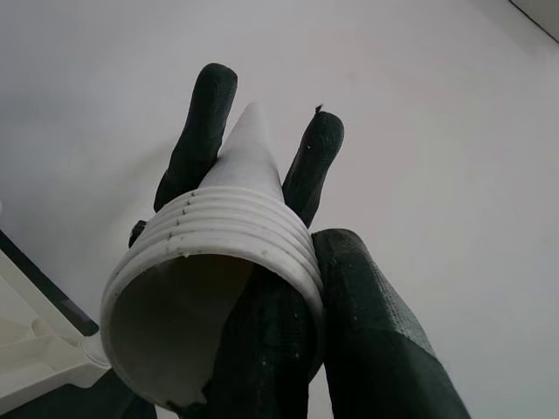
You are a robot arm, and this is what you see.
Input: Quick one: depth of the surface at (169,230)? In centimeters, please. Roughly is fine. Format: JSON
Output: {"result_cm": 6}
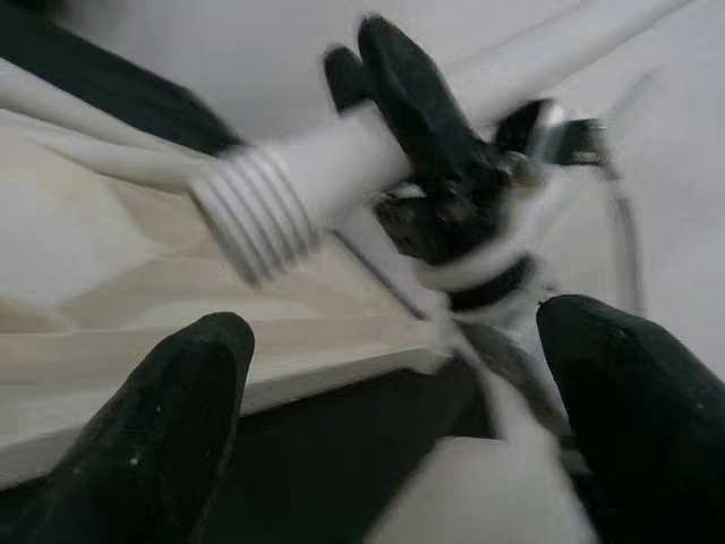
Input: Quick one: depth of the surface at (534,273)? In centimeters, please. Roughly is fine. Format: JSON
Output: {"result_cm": 23}
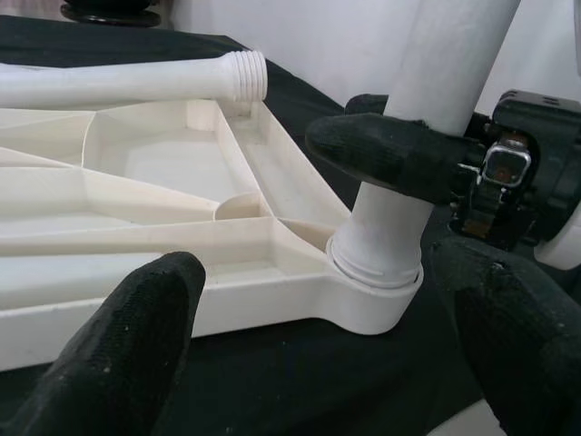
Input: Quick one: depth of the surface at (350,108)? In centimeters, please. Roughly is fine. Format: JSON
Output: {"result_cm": 20}
